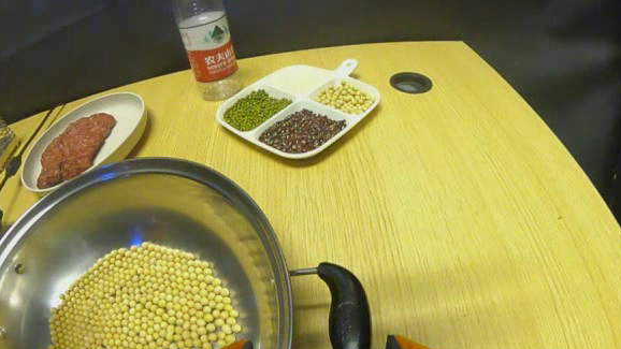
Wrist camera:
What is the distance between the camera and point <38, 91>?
0.507 meters.
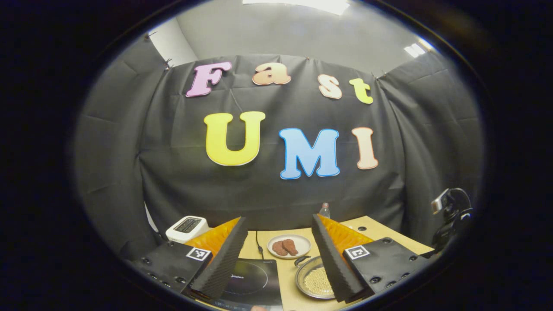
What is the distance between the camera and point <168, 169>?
0.650 meters.
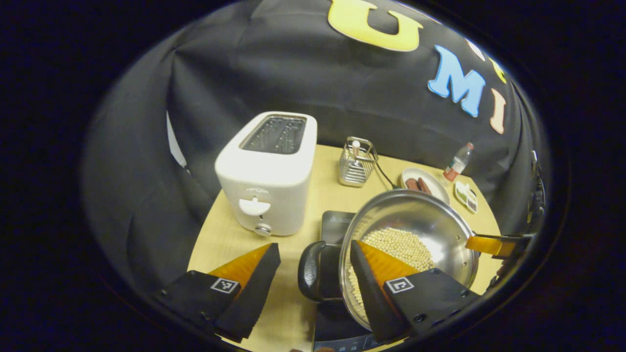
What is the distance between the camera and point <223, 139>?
0.465 meters.
